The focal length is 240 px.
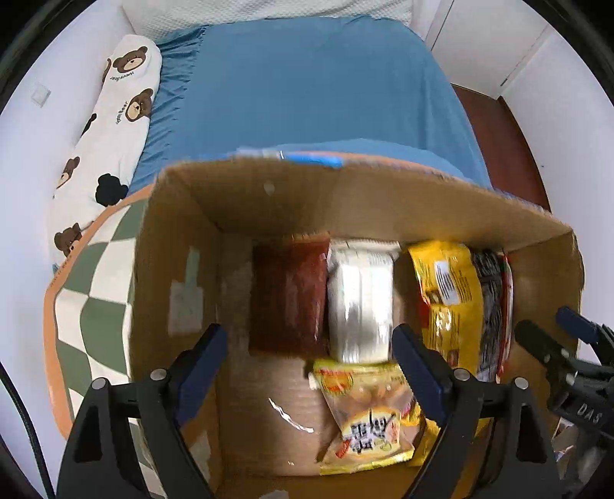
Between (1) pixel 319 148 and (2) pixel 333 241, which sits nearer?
(2) pixel 333 241

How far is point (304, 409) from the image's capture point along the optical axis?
0.545 feet

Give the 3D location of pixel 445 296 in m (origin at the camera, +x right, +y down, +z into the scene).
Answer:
(0.105, 0.027, 0.156)

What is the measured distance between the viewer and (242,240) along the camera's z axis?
0.599ft

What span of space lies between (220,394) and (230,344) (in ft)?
0.157

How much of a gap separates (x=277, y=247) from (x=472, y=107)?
188.0cm

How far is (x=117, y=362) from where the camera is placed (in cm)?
15.6

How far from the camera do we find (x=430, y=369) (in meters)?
0.071

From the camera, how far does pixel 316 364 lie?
0.151 metres

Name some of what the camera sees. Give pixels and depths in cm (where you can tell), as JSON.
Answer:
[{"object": "orange-yellow packet", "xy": [368, 418], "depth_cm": 13.0}, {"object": "bear-print pillow", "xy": [114, 114]}, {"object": "green-and-white checked cloth", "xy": [88, 307]}, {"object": "dark red packet", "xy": [288, 295], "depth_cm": 15.9}, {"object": "white packet", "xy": [360, 303], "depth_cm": 15.5}, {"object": "open cardboard box", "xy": [307, 180], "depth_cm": 10.3}]

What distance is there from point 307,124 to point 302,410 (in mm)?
643

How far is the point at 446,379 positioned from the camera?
0.065m

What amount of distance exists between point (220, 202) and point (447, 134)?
0.735 metres

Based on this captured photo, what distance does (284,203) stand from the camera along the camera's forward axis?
0.127 m

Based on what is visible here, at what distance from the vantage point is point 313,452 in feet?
0.521

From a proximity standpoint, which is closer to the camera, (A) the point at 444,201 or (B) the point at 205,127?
(A) the point at 444,201

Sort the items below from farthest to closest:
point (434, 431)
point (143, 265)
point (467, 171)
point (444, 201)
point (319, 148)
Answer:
1. point (467, 171)
2. point (319, 148)
3. point (434, 431)
4. point (444, 201)
5. point (143, 265)

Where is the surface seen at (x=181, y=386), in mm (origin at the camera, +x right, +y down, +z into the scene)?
(-42, 42, 62)
